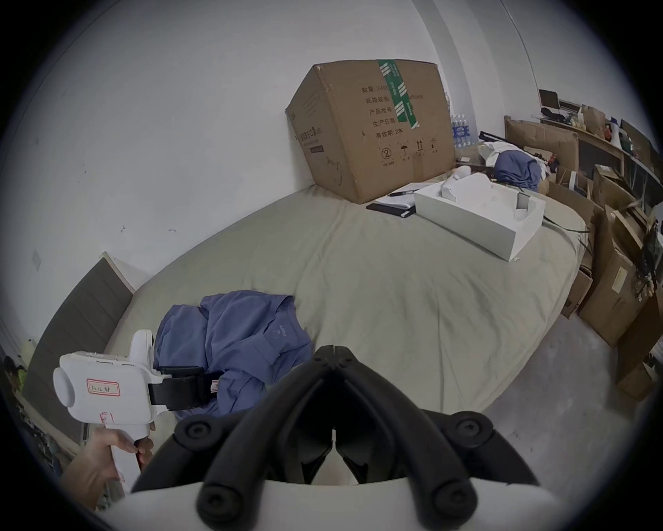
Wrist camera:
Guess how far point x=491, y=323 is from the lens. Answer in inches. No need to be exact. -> 8 inches.
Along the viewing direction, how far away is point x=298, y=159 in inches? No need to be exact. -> 41 inches.
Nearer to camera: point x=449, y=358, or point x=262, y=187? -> Point x=449, y=358.
